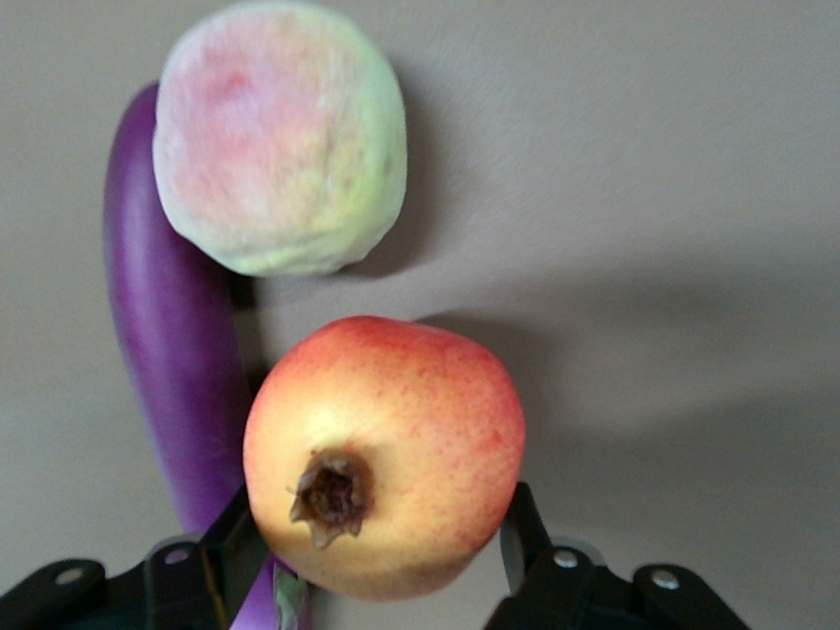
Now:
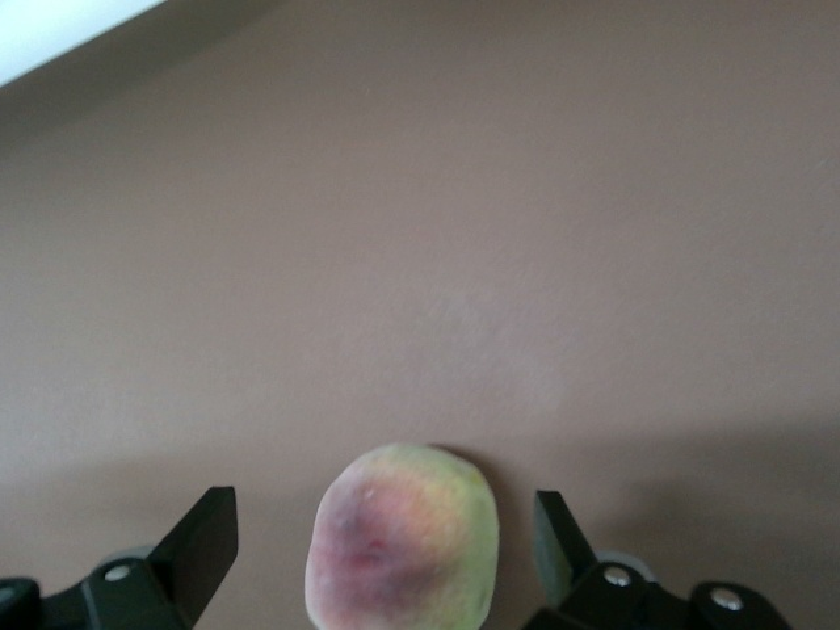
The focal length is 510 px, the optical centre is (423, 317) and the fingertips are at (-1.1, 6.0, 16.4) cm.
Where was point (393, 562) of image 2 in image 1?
[260, 94]
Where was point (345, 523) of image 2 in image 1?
[191, 63]
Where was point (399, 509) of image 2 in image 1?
[263, 33]
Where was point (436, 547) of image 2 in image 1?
[318, 75]
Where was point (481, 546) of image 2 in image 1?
[380, 91]
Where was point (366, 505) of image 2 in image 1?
[217, 35]
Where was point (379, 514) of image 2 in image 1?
[236, 42]
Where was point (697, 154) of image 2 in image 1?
out of view
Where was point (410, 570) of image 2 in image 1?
[285, 101]
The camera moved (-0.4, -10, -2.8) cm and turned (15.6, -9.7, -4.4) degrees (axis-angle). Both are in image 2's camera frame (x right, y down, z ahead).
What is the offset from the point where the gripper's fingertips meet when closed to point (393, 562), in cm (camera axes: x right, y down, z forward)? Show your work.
Same point in image 1: (260, 94)
Lens distortion: small
Corrected for the turn = (260, 94) rotated by (-15.6, 9.7, 4.4) degrees = (370, 243)
Disparity in y = 243 - 562 = -319 px
Pixels from centre = 243 - 317 = -74 px
Depth = (focal length * move down - pixels from centre * move ahead) / disparity = (510 * (-10) - (-74) * (-2.8)) / (-319) = (-5100 - 207.2) / (-319) = -5307.2 / (-319) = 16.6 cm
Right of the camera = (x - centre x) * depth / focal length = (393 - 423) * 16.6 / 510 = -1.0 cm
Down from the camera = (y - centre y) * depth / focal length = (562 - 317) * 16.6 / 510 = 8.0 cm
From the fingertips = (right, down, depth) - fingertips = (-1.0, 8.0, 16.6) - (-1.1, 6.0, 16.4) = (0.1, 2.0, 0.2) cm
Between the fingers? no
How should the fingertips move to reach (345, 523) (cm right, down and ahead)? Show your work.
Same point in image 1: (191, 63)
Lens distortion: small
Corrected for the turn = (191, 63) rotated by (-15.6, 9.7, 4.4) degrees = (316, 217)
Disparity in y = 217 - 523 = -306 px
Pixels from centre = 217 - 317 = -100 px
Depth = (focal length * move down - pixels from centre * move ahead) / disparity = (510 * (-10) - (-100) * (-2.8)) / (-306) = (-5100 - 280) / (-306) = -5380 / (-306) = 17.6 cm
Right of the camera = (x - centre x) * depth / focal length = (345 - 423) * 17.6 / 510 = -2.7 cm
Down from the camera = (y - centre y) * depth / focal length = (523 - 317) * 17.6 / 510 = 7.1 cm
From the fingertips = (right, down, depth) - fingertips = (-2.7, 7.1, 17.6) - (-1.1, 6.0, 16.4) = (-1.6, 1.1, 1.2) cm
Between the fingers? maybe
